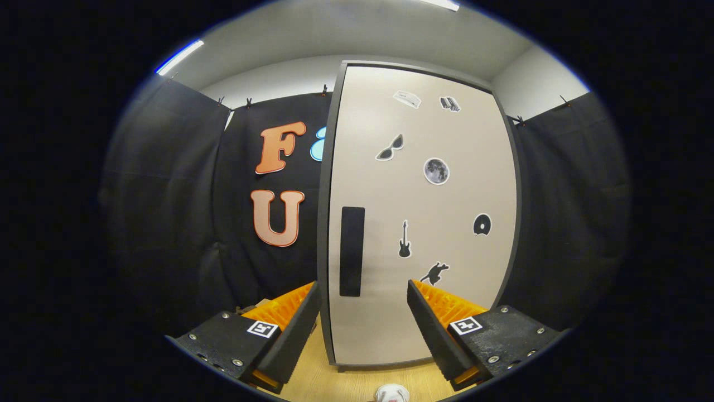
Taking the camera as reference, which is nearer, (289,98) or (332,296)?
(332,296)

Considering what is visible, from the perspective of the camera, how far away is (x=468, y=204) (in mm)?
273

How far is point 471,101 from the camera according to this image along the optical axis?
0.907 feet

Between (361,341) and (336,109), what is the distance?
49.6cm

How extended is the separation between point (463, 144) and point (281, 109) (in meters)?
1.03

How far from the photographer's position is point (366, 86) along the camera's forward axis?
27.2cm

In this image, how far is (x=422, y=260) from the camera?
0.887 feet

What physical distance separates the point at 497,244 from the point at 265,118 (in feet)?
4.05

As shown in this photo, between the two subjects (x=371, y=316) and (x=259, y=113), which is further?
(x=259, y=113)

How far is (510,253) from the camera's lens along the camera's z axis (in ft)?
0.90

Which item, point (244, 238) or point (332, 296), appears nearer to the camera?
point (332, 296)

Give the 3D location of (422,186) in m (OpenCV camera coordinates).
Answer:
(0.093, -0.039, 0.271)

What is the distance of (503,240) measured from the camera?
10.81 inches

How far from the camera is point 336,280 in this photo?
26.2cm

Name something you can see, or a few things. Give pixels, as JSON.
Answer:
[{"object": "wood floor", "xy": [312, 385]}]

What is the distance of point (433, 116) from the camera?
274mm

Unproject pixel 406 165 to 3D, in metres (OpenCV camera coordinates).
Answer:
(0.069, -0.076, 0.271)

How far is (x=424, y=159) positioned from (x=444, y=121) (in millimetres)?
104
